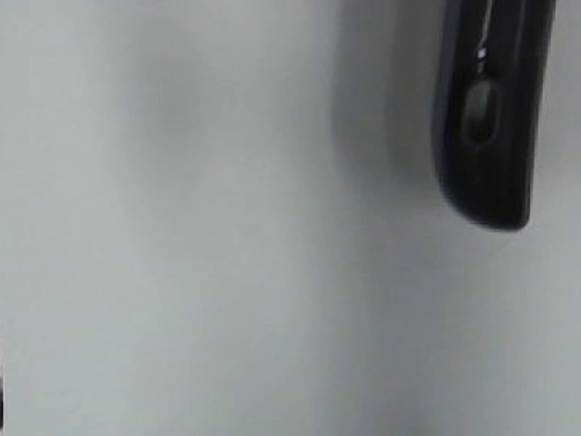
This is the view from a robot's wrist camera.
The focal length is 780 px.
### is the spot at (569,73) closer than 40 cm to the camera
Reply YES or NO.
YES

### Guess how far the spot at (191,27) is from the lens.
25.8 cm

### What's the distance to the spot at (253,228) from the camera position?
27.9 cm

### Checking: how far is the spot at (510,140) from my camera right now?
22.6 cm

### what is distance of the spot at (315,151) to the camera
27.0 cm

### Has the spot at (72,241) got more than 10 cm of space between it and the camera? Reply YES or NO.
YES

